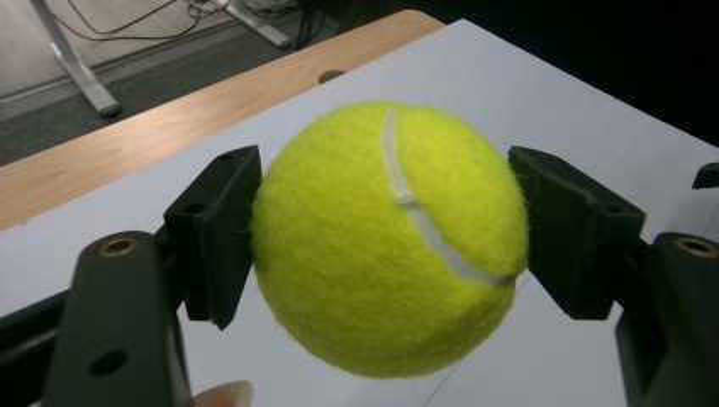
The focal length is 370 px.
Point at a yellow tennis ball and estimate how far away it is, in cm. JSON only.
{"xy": [390, 236], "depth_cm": 7.2}
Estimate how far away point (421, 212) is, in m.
0.072
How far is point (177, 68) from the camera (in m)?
1.571
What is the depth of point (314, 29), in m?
1.880
